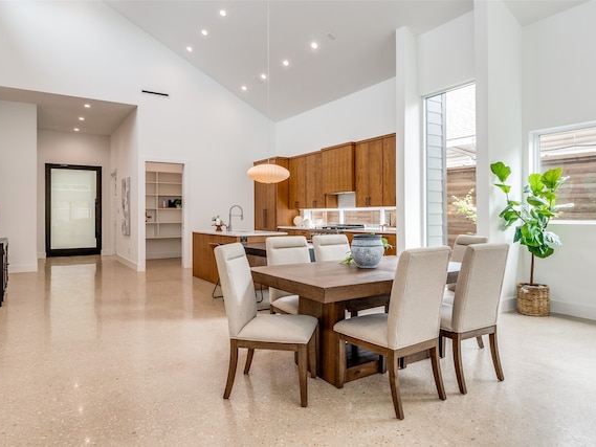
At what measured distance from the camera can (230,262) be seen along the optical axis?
2.50 m

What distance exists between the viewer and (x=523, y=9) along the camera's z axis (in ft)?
15.5

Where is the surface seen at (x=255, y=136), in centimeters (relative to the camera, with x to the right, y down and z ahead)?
(-104, -209, 948)

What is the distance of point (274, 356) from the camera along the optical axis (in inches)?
126

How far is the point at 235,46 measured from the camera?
24.0 ft

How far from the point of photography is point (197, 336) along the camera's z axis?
12.1ft

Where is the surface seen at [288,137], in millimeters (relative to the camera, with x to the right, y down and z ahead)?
(-229, -2027, 9349)

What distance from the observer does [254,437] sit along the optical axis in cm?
204

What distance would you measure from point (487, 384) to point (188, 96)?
7880 millimetres

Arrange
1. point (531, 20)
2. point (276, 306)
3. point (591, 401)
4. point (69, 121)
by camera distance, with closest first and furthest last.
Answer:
point (591, 401), point (276, 306), point (531, 20), point (69, 121)

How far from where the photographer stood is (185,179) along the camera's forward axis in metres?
8.52

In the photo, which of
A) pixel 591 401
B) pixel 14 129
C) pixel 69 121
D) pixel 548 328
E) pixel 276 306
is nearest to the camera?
pixel 591 401

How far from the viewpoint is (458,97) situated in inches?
217

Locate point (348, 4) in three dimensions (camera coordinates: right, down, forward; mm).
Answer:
(680, -2980, 5416)

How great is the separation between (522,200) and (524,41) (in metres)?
1.97

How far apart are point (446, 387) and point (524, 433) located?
0.58 metres

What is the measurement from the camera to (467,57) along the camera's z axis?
5106 millimetres

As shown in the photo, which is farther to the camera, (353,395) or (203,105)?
(203,105)

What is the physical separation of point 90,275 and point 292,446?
655 cm

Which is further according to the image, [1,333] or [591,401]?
[1,333]

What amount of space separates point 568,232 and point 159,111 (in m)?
7.35

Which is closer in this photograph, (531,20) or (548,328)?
(548,328)

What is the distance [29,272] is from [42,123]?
3.81 meters
